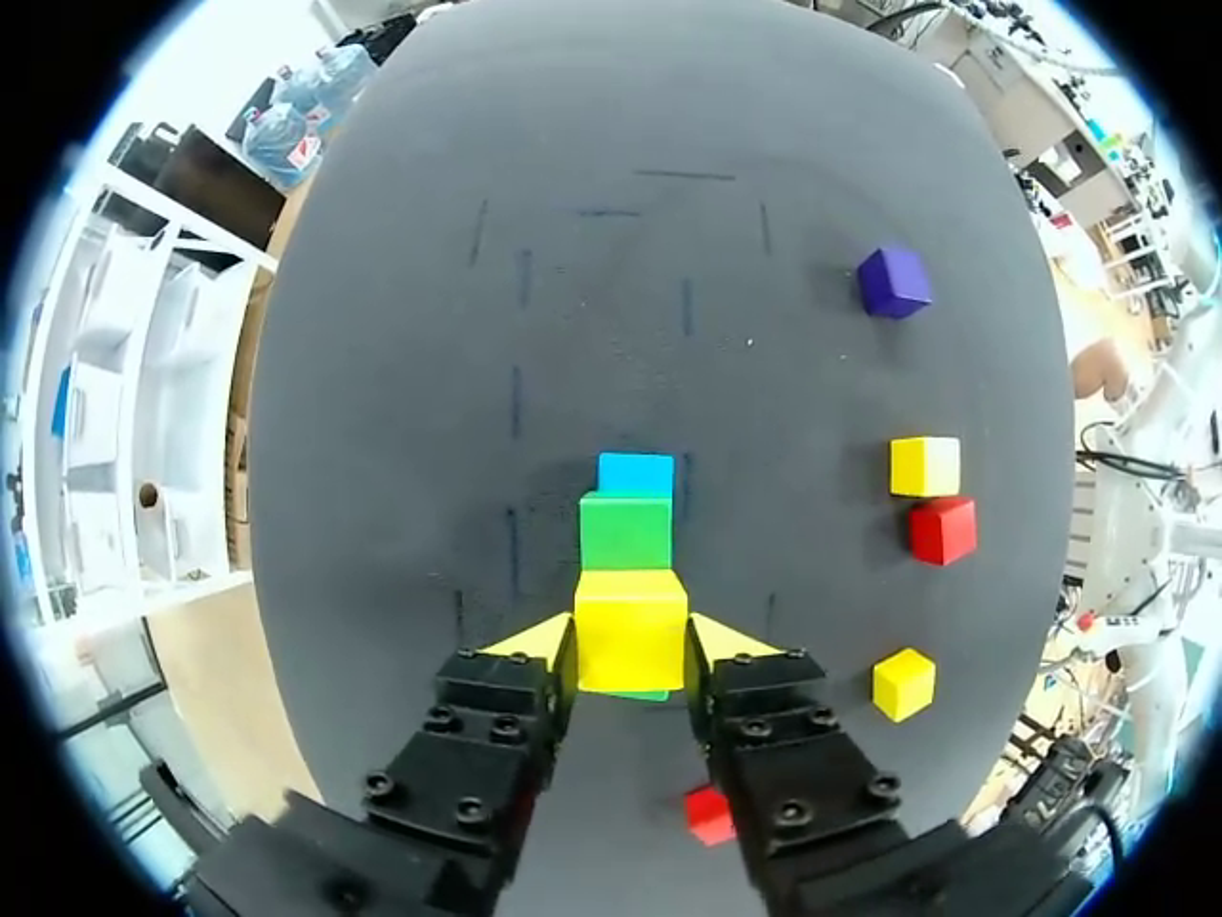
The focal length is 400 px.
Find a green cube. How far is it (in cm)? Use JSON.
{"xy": [625, 530], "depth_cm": 13.2}
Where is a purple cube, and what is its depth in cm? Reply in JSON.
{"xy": [892, 277], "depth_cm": 16.0}
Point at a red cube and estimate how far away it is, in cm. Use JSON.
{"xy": [940, 524], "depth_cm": 16.3}
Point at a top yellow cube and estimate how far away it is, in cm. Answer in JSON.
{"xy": [923, 463], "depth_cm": 16.2}
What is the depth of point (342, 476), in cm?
19.1
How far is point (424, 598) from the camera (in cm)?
19.2
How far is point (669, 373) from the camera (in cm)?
19.1
